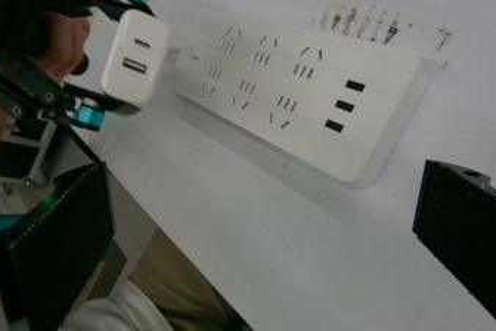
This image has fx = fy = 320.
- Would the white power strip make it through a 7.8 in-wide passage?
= yep
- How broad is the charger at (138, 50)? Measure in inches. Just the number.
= 1.0
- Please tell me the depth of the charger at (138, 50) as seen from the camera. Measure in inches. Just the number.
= 6.7
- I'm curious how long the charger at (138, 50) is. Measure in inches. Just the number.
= 1.9
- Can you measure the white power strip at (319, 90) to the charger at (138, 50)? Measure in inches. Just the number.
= 4.7
